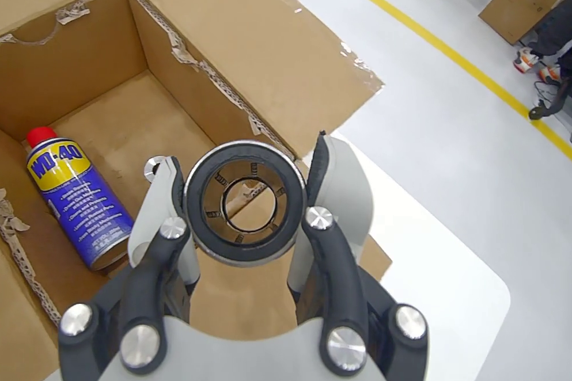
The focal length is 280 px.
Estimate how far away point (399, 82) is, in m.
1.40
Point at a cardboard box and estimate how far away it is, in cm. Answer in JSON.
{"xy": [189, 54], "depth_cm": 30.8}
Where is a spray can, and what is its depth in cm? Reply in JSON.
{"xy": [89, 212], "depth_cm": 30.2}
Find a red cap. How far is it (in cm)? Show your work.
Position in the image: (41, 134)
Endpoints: (27, 141), (52, 129)
Span in the image = sqrt((52 - 27)**2 + (141 - 129)**2) = 28 px
Actual span ~ 3.3 cm
Depth = focal length * actual span / span in the image = 280 * 3.3 / 28 = 33.0 cm
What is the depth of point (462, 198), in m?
1.16
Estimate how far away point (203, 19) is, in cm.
29.9
